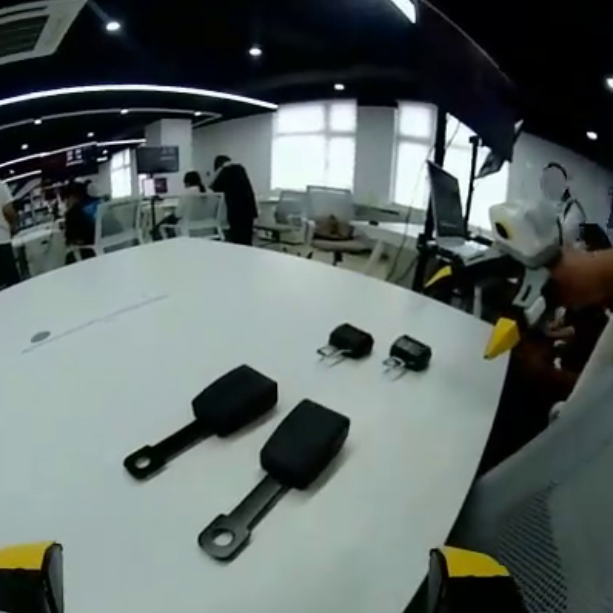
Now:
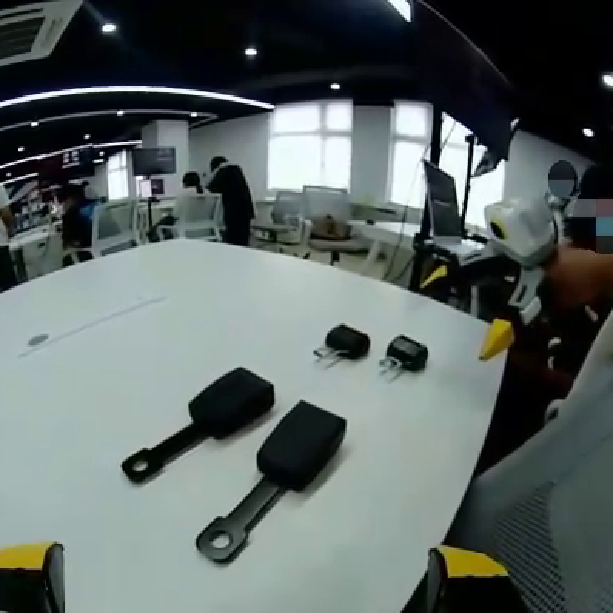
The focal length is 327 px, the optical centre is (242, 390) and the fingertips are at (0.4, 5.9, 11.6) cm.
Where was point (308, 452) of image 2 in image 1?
[311, 451]
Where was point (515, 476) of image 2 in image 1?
[517, 477]
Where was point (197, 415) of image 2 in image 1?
[201, 412]
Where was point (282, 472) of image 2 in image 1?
[285, 470]
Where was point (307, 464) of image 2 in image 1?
[310, 462]
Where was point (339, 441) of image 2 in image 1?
[342, 440]
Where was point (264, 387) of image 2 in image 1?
[267, 385]
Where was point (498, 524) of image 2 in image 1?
[500, 524]
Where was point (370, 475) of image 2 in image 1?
[373, 474]
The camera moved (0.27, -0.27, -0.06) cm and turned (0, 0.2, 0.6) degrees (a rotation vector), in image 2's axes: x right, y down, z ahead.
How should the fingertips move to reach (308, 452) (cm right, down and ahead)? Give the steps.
Match in image 1: (311, 451)
Lens distortion: small
With the camera's turn undone = (311, 451) rotated by (0, -0.2, -0.6) degrees = (310, 450)
Disparity in x = 310 − 308 = 2 px, too small to triangulate
Depth ≈ 24.7 cm
Right of the camera ≈ 5.1 cm
Down from the camera ≈ 4.8 cm
From the fingertips = (right, down, depth) − fingertips = (5.1, 4.8, 24.7) − (0.4, 5.9, 11.6) = (4.7, -1.1, 13.1) cm
Between the fingers? no
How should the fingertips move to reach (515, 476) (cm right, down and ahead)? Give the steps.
Match in image 1: (517, 477)
Lens distortion: too large to triangulate
Depth ≈ 19.5 cm
Right of the camera ≈ 22.8 cm
Down from the camera ≈ 7.2 cm
From the fingertips = (right, down, depth) − fingertips = (22.8, 7.2, 19.5) − (0.4, 5.9, 11.6) = (22.4, 1.3, 7.9) cm
Between the fingers? no
